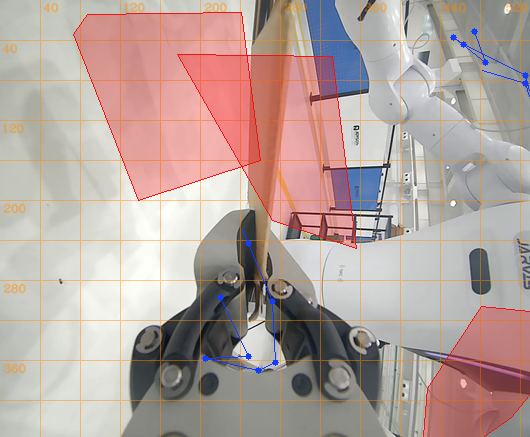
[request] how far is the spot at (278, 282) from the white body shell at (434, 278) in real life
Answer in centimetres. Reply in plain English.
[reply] approx 37.5 centimeters
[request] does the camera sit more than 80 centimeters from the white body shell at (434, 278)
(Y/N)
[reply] N
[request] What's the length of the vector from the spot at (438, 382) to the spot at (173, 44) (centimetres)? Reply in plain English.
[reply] About 602.3 centimeters, straight-line.
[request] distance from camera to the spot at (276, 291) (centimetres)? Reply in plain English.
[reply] Around 8.6 centimeters.
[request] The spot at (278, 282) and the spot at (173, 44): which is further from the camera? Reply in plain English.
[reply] The spot at (173, 44).
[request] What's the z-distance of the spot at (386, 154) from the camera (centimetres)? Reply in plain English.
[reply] It's roughly 342.3 centimeters from the lens.
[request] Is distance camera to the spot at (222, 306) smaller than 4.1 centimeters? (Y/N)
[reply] N
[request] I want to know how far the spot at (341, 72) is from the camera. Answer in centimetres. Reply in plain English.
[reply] 265.1 centimeters or so.
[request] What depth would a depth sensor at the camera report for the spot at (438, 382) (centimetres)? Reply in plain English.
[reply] Estimated at 383.8 centimeters.
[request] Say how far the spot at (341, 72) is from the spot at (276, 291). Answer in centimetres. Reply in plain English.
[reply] The distance is about 324.9 centimeters.
